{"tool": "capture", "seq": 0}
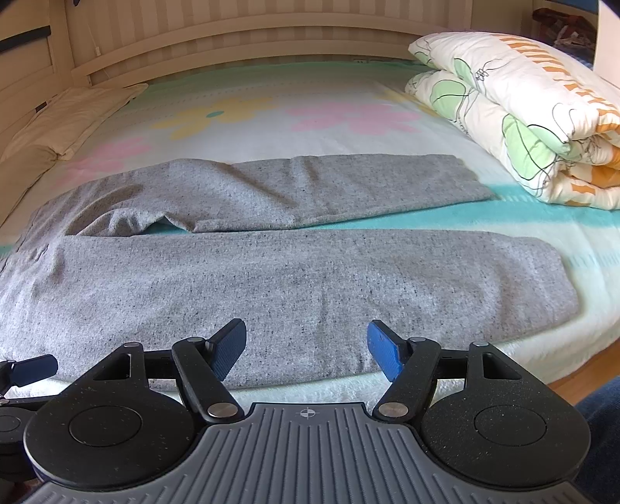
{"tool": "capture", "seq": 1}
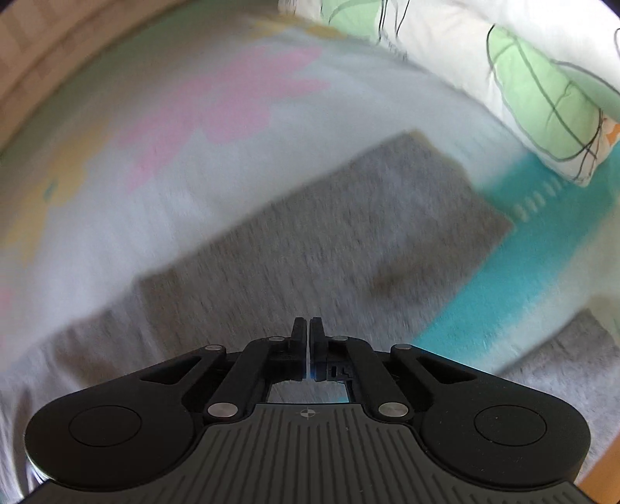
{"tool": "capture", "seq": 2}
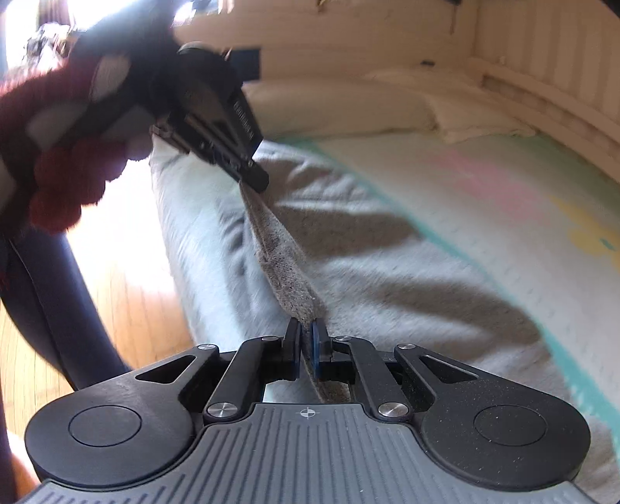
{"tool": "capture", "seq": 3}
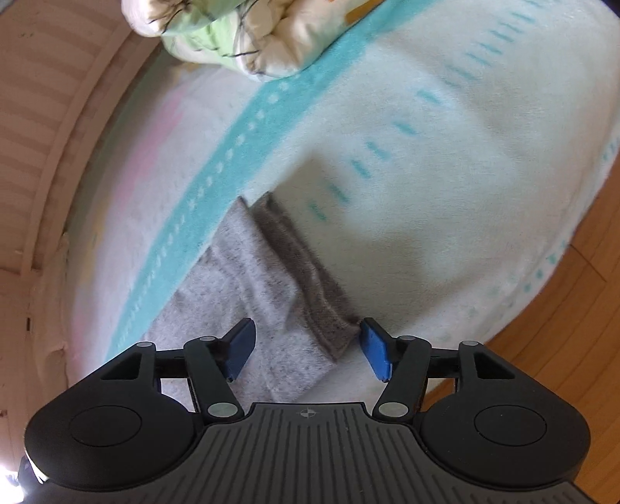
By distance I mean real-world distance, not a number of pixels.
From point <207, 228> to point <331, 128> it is 0.160 metres.
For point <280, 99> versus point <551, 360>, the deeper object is point <280, 99>.
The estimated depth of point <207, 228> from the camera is 0.287 metres.
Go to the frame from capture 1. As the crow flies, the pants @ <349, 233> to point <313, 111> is 0.143 metres.
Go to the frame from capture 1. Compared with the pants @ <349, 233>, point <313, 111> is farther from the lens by 0.058 metres.
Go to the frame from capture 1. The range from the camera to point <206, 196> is 0.239 metres.
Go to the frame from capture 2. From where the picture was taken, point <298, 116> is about 0.470 metres away.
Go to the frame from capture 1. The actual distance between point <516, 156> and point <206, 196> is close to 0.285 metres.
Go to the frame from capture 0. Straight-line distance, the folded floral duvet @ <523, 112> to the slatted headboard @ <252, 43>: 1.105 metres.
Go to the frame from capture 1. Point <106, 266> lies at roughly 0.237 metres from the camera.
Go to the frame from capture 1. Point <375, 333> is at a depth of 0.173 metres.
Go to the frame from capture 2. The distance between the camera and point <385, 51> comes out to 0.742 metres.
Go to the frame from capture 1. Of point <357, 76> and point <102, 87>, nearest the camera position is point <357, 76>.
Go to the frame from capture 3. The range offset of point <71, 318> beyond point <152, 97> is 0.096 metres.
